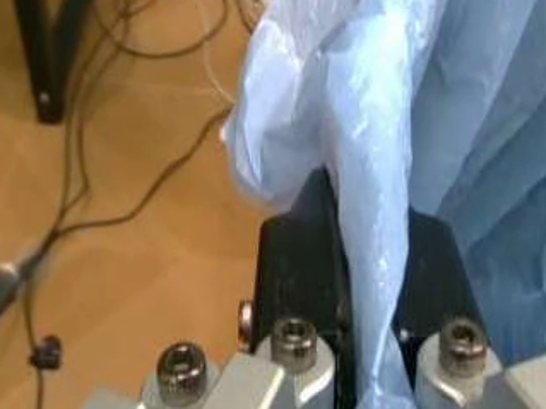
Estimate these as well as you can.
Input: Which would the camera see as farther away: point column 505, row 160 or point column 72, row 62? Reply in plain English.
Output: Given point column 505, row 160 and point column 72, row 62, the farther one from the lens is point column 72, row 62.
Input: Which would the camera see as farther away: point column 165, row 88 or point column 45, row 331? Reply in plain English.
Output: Given point column 165, row 88 and point column 45, row 331, the farther one from the lens is point column 165, row 88.
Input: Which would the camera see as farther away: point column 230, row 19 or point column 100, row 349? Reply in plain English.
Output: Given point column 230, row 19 and point column 100, row 349, the farther one from the lens is point column 230, row 19.
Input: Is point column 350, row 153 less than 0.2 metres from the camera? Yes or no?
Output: yes
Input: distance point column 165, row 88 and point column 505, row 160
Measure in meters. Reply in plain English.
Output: The Euclidean distance from point column 165, row 88 to point column 505, row 160 measures 1.267 metres.
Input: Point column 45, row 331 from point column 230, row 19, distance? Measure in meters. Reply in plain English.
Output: The straight-line distance between point column 45, row 331 and point column 230, row 19 is 0.827 metres.
